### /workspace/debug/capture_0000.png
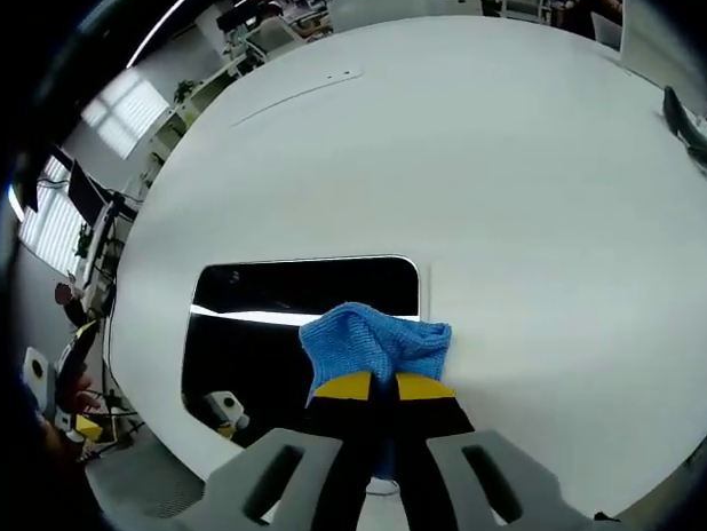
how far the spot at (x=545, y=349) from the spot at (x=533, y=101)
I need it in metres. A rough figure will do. 0.28 meters
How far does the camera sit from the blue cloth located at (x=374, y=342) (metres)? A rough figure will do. 0.11 meters
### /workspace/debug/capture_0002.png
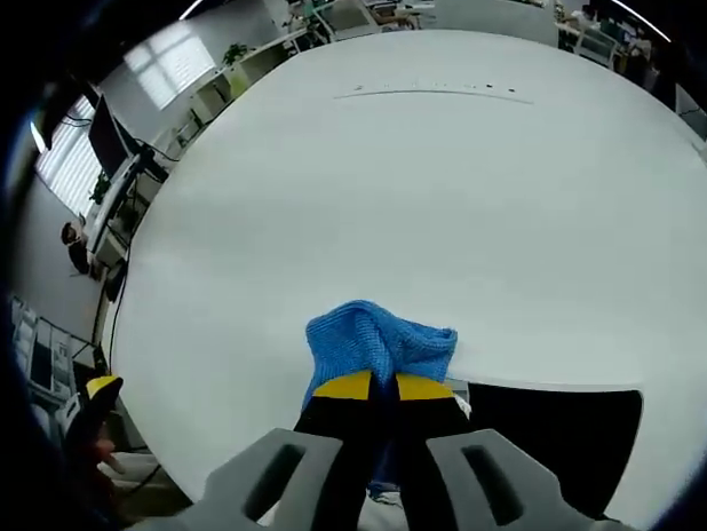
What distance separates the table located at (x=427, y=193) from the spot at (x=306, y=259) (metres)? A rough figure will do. 0.11 meters
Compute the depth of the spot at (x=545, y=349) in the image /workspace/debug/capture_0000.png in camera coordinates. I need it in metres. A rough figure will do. 0.10 meters
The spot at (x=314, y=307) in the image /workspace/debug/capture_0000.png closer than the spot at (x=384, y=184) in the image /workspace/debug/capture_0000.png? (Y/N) Y
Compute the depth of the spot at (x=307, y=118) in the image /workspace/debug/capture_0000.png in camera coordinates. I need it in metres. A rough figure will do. 0.29 meters
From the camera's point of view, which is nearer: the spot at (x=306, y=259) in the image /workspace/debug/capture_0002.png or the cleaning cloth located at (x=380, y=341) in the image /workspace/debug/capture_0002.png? the cleaning cloth located at (x=380, y=341) in the image /workspace/debug/capture_0002.png
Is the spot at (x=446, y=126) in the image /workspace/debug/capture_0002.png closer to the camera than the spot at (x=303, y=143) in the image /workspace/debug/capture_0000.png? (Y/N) Y
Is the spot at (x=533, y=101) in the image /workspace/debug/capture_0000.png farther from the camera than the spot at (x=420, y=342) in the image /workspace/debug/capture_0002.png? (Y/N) Y
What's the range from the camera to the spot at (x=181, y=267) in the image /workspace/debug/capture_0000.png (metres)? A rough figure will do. 0.26 meters
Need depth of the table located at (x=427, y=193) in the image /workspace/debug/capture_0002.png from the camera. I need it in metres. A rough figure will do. 0.18 meters
